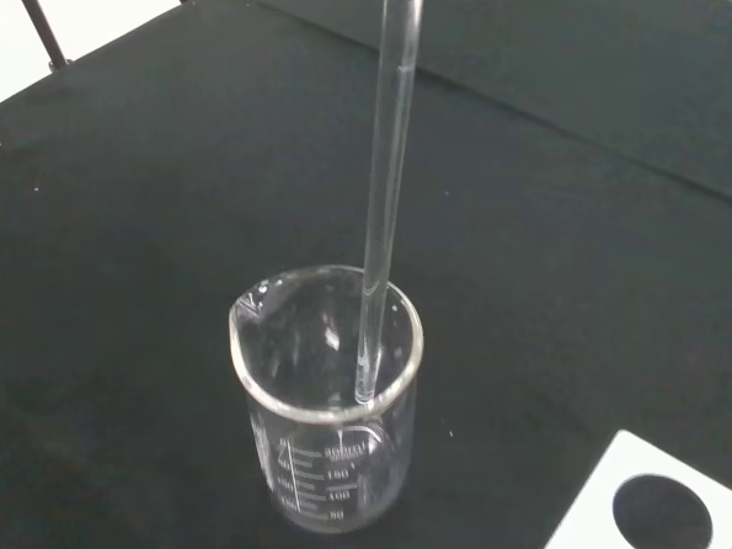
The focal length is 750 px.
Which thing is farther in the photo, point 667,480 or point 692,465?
point 692,465

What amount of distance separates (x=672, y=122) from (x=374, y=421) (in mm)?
356

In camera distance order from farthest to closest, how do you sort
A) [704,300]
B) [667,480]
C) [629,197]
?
[629,197]
[704,300]
[667,480]

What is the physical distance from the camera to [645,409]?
0.360m

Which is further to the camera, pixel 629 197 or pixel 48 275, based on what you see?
pixel 629 197

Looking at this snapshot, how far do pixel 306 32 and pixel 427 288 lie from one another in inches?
10.90

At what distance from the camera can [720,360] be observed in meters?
0.378

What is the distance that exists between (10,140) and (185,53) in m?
0.143

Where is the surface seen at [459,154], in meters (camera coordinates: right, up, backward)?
(0.061, 0.078, -0.488)

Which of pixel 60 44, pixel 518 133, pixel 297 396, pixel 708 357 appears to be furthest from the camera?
pixel 60 44

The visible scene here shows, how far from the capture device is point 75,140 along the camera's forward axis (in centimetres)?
50.0

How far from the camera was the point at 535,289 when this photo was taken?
1.346ft

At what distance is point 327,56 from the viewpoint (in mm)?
567

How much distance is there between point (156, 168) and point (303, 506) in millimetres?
263

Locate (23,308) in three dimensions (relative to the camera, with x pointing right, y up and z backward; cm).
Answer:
(-18.2, -1.8, -40.3)

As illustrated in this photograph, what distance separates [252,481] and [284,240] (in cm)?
15.0

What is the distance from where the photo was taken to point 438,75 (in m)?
0.549

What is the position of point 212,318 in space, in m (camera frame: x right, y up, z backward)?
(-0.081, -0.023, -0.398)

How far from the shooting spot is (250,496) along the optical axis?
0.331m

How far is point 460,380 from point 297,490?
0.362 feet

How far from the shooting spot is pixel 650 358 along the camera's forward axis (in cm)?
37.9

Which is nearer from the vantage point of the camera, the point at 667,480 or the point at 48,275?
the point at 667,480

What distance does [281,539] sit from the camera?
0.319 metres
